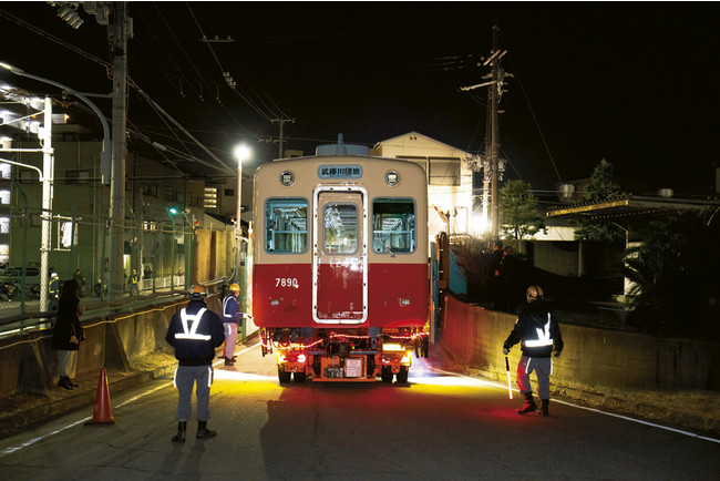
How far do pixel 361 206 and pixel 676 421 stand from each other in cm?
510

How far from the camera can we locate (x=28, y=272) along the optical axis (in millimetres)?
21031

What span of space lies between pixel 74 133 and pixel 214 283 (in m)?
26.5

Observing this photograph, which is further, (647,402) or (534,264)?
(534,264)

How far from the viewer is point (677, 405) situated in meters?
8.41

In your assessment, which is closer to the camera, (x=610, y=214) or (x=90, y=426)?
(x=90, y=426)

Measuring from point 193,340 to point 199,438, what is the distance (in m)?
1.05

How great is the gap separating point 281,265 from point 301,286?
0.44 meters

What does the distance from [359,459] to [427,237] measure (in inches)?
170

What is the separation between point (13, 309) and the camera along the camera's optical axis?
1445cm

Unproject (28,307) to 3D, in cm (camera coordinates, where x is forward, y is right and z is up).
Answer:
(1842, -947, -191)

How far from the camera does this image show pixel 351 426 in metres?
7.54

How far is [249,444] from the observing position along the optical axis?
670 centimetres

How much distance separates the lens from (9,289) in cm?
1838

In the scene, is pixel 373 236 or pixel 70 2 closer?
pixel 373 236

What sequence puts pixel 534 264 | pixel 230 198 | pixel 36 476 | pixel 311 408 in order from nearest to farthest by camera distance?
pixel 36 476, pixel 311 408, pixel 534 264, pixel 230 198

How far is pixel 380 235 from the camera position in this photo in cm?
980

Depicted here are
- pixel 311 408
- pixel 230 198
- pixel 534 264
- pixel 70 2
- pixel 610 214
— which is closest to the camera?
pixel 311 408

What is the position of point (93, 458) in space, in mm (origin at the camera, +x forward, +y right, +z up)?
(6336, -2615, -2137)

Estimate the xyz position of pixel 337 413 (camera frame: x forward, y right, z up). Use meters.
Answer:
(8.23, -0.29, -2.21)

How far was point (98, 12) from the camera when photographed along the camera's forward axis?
46.8 ft

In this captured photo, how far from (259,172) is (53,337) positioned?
394 centimetres

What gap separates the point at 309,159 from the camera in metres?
9.80
